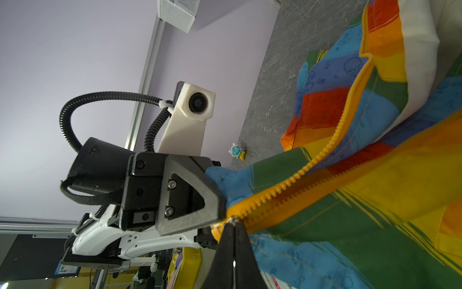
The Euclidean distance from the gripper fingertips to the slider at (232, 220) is 0.3 in.
